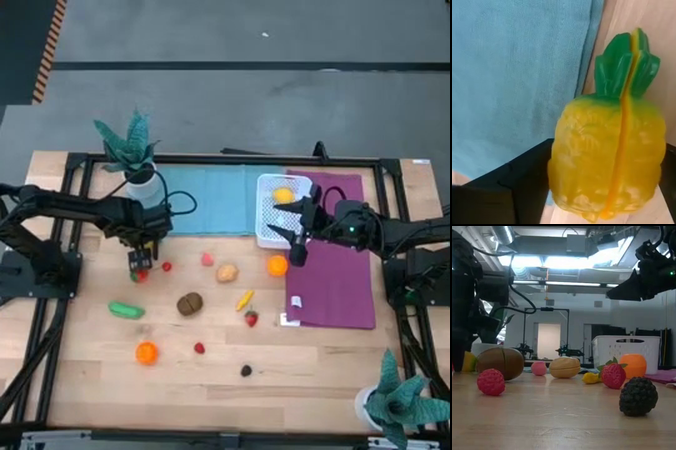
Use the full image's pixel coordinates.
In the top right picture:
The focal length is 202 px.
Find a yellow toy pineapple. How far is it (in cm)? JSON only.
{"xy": [607, 155], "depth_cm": 7.6}
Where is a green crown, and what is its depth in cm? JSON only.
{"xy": [625, 62], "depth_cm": 8.0}
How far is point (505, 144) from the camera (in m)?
0.124
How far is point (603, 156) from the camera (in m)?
0.076
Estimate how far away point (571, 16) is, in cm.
9.5
